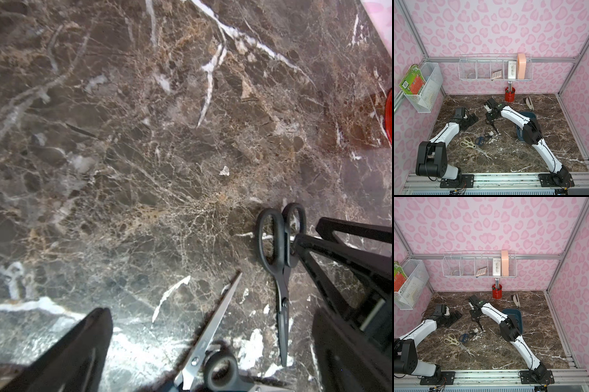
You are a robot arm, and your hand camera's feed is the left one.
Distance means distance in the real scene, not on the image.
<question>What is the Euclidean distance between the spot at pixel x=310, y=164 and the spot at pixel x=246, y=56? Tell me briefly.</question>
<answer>About 13.0 centimetres.</answer>
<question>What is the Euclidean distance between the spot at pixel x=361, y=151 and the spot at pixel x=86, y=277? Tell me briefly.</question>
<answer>About 35.4 centimetres.</answer>
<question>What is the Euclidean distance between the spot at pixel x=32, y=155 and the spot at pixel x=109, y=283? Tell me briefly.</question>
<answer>About 9.0 centimetres.</answer>
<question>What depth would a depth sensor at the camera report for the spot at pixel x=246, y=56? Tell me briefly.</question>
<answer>Maybe 19.9 centimetres.</answer>
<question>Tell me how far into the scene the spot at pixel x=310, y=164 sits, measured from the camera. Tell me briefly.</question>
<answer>The camera is 24.6 centimetres from the spot at pixel x=310, y=164.</answer>
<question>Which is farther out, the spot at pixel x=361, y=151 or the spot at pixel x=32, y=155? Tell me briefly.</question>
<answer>The more distant is the spot at pixel x=361, y=151.</answer>
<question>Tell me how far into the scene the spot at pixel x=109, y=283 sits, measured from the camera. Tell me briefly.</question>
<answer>I'd estimate 15.8 centimetres.</answer>
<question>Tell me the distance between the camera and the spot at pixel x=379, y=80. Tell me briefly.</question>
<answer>Roughly 30.7 centimetres.</answer>
